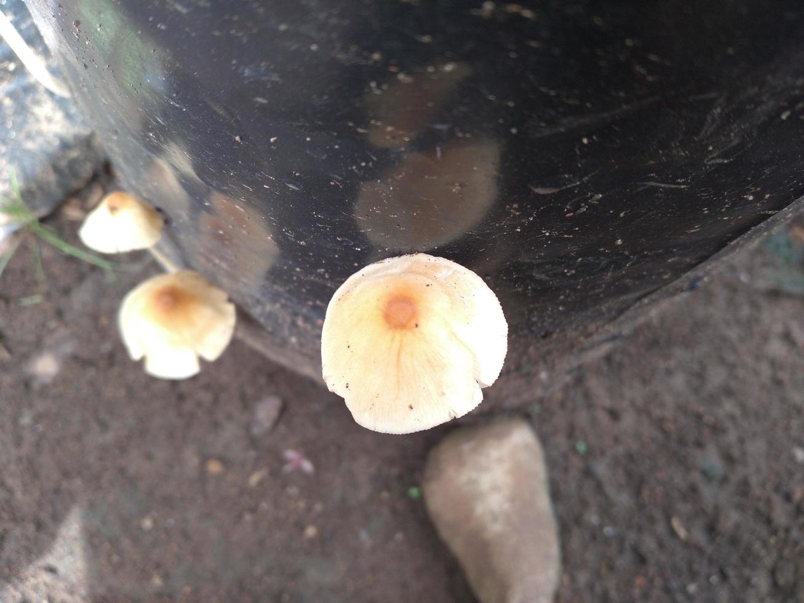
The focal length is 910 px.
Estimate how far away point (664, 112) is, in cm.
15.2
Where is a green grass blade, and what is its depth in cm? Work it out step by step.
Position in the image: (71, 248)
Opposite edges: (31, 227), (113, 269)
Apparent size = sqrt((113 - 31)^2 + (269 - 227)^2) = 92 px
Physical size: about 3.5 cm
Depth = focal length * physical size / apparent size = 910 * 3.5 / 92 = 34.6 cm
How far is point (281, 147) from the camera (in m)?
0.16
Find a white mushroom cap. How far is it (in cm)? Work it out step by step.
Position in the image: (413, 343)
Opposite edges: (327, 383), (497, 301)
Apparent size = sqrt((497 - 327)^2 + (383 - 301)^2) = 189 px
Physical size: about 3.7 cm
Depth = focal length * physical size / apparent size = 910 * 3.7 / 189 = 17.8 cm
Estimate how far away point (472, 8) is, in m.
0.14
